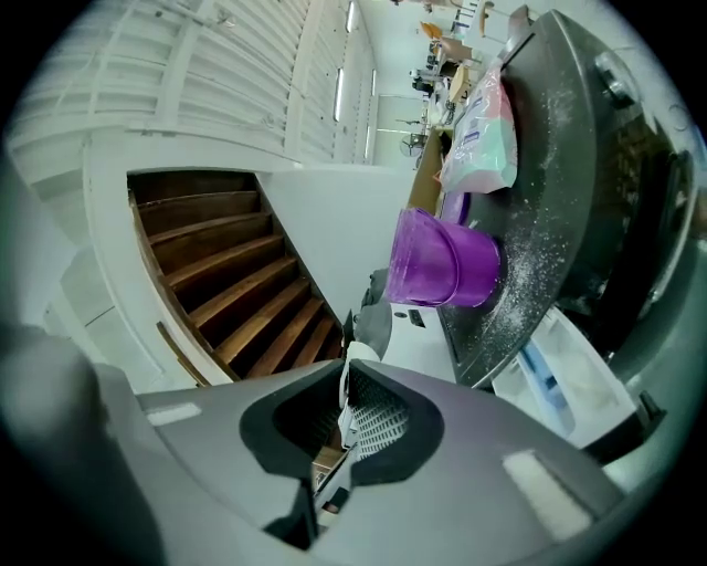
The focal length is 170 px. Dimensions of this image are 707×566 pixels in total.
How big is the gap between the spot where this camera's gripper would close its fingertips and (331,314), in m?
1.853

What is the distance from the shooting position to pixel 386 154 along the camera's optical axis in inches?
161.24

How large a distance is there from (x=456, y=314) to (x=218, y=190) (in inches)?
71.53

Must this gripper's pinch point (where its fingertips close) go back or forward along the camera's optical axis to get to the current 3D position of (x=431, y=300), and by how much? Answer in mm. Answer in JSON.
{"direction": "forward", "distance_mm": 151}

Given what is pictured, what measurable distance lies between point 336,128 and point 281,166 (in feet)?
7.781

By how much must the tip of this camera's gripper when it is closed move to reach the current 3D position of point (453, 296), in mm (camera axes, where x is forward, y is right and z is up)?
(130, 168, 22)

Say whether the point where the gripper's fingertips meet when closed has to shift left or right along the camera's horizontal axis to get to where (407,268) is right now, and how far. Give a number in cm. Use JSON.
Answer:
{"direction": "right", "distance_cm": 8.4}

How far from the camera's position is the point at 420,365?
0.436 metres

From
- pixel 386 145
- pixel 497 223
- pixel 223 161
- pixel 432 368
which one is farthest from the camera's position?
pixel 386 145

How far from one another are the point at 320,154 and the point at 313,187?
2.009 metres

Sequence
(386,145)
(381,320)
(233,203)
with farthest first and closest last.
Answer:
1. (386,145)
2. (233,203)
3. (381,320)

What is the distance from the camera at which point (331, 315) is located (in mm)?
1910

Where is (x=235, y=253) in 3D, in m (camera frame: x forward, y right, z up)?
(1.107, -0.862, 0.175)

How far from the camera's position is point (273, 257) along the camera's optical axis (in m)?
1.548

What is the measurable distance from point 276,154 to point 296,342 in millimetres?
1955

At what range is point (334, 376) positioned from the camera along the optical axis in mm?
90

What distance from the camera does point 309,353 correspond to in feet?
4.749

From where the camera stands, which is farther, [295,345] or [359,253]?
[359,253]

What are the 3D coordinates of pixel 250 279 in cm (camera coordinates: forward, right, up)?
(120.9, -79.5, -1.8)

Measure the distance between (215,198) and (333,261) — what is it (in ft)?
3.902

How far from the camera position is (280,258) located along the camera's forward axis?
163.4cm

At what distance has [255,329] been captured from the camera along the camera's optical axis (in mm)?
1054

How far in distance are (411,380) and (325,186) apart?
66.17 inches

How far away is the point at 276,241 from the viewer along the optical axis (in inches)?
60.78

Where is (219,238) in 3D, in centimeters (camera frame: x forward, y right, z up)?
(103.9, -97.7, 28.8)

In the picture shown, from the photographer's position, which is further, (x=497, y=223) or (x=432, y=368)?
(x=432, y=368)

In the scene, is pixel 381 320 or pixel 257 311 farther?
pixel 257 311
